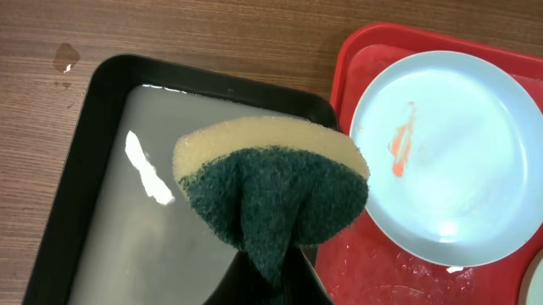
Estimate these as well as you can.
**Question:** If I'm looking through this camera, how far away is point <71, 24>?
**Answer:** Roughly 25.1 cm from the viewpoint.

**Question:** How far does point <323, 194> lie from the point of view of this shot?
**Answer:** It's about 7.6 cm away.

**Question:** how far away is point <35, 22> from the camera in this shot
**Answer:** 25.0 cm or so.

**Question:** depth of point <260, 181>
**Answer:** Approximately 7.1 cm.

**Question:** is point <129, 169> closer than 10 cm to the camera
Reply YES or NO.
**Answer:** NO.

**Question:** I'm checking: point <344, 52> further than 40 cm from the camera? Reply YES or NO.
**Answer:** NO.

